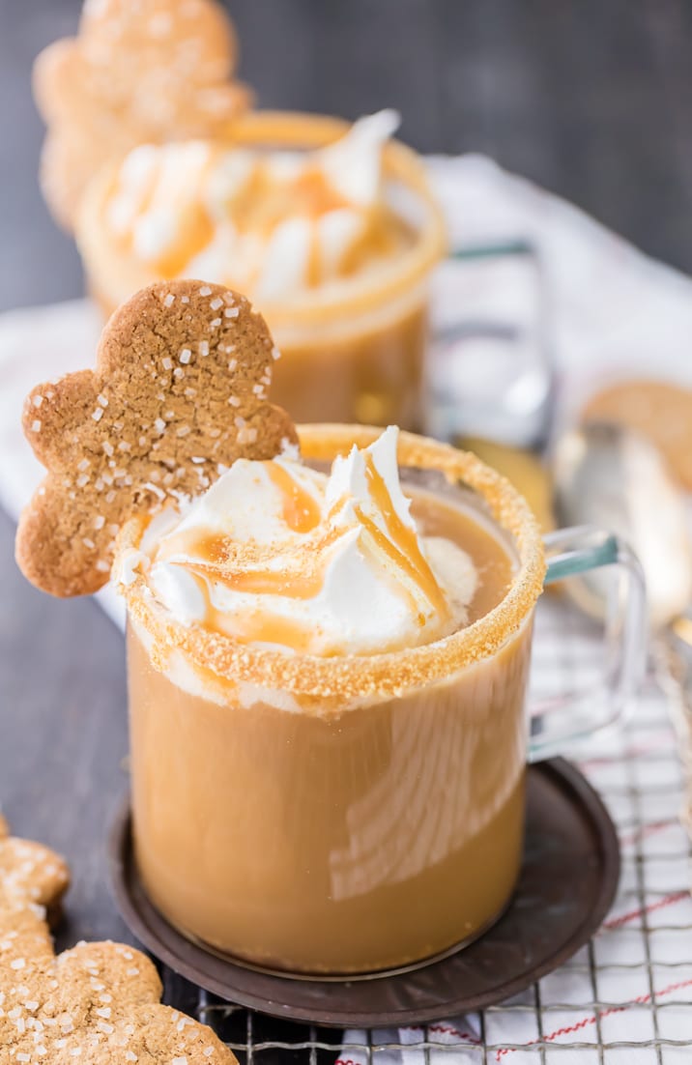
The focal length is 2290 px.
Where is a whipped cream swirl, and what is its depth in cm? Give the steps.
Pixel: (307, 560)
Endpoints: (126, 556), (474, 572)
Apparent size = √((474 - 126)² + (572 - 556)²) = 348 px
True size ≈ 6.7 cm
Depth = focal length × true size / apparent size = 2290 × 6.7 / 348 = 44.1 cm
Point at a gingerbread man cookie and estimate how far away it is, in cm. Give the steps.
Pixel: (146, 426)
Endpoints: (22, 571), (248, 302)
Apparent size = √((248 - 22)² + (571 - 302)²) = 351 px
True size ≈ 6.8 cm
Depth = focal length × true size / apparent size = 2290 × 6.8 / 351 = 44.4 cm
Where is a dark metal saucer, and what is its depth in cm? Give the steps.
Pixel: (450, 980)
Endpoints: (178, 971), (617, 886)
Apparent size = √((617 - 178)² + (971 - 886)²) = 447 px
True size ≈ 9.2 cm
Depth = focal length × true size / apparent size = 2290 × 9.2 / 447 = 47.1 cm
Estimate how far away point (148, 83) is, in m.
0.672
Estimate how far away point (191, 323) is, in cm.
44.0
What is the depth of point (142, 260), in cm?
61.5
